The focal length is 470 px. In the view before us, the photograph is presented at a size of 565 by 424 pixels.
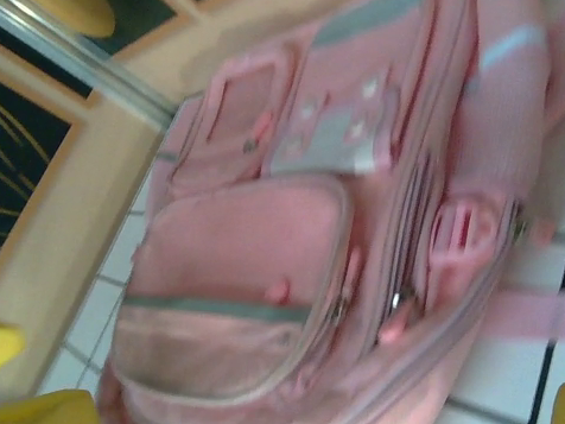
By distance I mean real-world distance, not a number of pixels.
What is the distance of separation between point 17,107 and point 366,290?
24.80 inches

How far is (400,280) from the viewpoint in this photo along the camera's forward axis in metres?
0.240

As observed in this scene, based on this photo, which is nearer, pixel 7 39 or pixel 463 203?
pixel 463 203

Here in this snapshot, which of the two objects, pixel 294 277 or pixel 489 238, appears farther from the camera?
pixel 294 277

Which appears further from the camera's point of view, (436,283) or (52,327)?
(52,327)

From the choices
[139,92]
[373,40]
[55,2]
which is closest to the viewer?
[373,40]

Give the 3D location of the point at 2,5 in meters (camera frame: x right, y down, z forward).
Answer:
(-0.366, -0.270, 0.651)

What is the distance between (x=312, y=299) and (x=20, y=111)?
0.612m

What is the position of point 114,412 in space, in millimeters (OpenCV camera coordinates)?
(-129, 154, 359)

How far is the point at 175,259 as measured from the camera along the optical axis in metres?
0.364

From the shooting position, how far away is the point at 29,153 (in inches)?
27.22

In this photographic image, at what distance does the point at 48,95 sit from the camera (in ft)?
2.316

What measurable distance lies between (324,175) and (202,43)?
0.363m

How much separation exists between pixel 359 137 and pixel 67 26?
22.10 inches

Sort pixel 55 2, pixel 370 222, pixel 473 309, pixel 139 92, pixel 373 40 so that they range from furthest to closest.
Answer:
pixel 139 92
pixel 55 2
pixel 373 40
pixel 370 222
pixel 473 309

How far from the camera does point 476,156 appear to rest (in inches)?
9.74

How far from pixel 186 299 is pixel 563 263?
22.6 cm

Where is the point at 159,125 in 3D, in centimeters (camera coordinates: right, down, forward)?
(-20.3, -14.3, 80.1)

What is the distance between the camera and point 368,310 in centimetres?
24.1

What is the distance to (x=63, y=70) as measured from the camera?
2.355 feet

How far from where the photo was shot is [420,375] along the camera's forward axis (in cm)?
20.8

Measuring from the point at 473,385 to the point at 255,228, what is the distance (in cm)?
16.1

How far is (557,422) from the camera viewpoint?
0.281 ft
